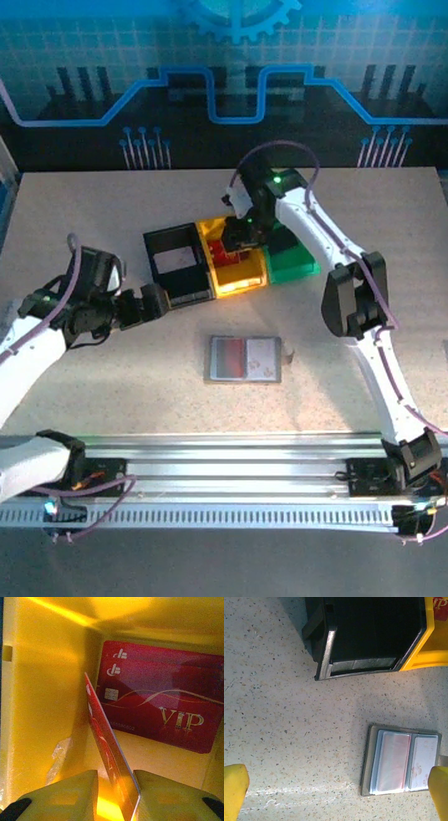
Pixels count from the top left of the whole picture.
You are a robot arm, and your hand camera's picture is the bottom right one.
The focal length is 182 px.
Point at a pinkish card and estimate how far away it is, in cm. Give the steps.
Position in the image: (391, 762)
Opposite edges: (388, 792), (397, 733)
Size in pixels = √((397 - 388)² + (792 - 733)²) = 60 px
Actual size ≈ 9.2 cm
Distance from the camera = focal length × actual size / size in pixels = 182 × 9.2 / 60 = 27.9 cm
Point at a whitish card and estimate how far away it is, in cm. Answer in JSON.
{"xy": [423, 760], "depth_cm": 30.2}
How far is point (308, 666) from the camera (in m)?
0.23
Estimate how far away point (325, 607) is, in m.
0.15
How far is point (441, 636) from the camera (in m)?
0.29
